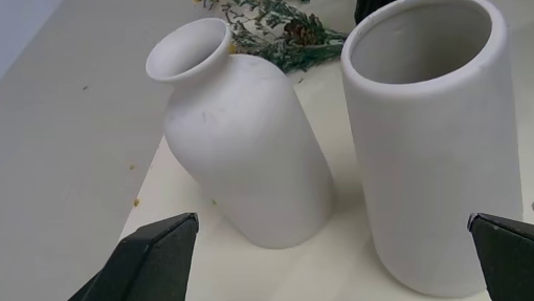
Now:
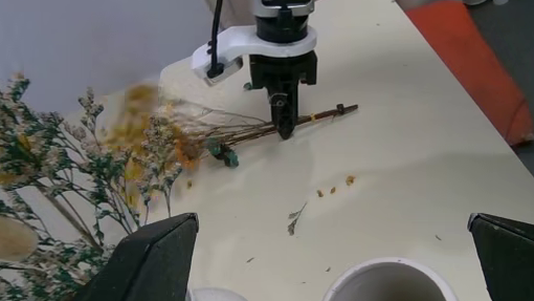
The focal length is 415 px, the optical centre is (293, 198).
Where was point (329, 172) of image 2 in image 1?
hidden
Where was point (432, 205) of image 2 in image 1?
[517, 56]
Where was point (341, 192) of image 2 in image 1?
hidden
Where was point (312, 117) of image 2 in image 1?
out of view
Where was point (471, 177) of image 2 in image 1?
out of view
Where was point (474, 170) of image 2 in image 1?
out of view
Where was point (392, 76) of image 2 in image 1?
out of view
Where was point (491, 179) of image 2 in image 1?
out of view
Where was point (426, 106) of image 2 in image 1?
out of view
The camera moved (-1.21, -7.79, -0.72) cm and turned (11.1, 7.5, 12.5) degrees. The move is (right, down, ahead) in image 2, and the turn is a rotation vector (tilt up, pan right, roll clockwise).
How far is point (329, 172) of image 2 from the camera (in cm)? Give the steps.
Same point in image 1: hidden, so can't triangulate
Depth by eye ≈ 41.4 cm
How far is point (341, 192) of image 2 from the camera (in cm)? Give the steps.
Same point in image 1: hidden, so can't triangulate
Depth by eye ≈ 39.0 cm
